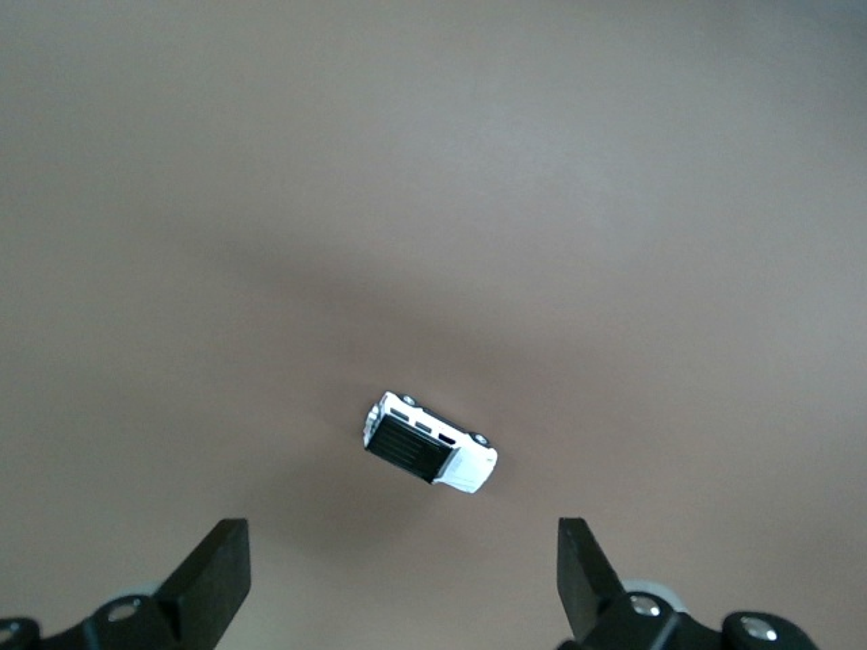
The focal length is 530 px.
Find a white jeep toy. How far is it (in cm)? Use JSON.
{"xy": [404, 434], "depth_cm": 47.0}
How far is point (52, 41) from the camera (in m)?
0.45
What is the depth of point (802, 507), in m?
0.53
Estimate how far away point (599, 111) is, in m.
0.45
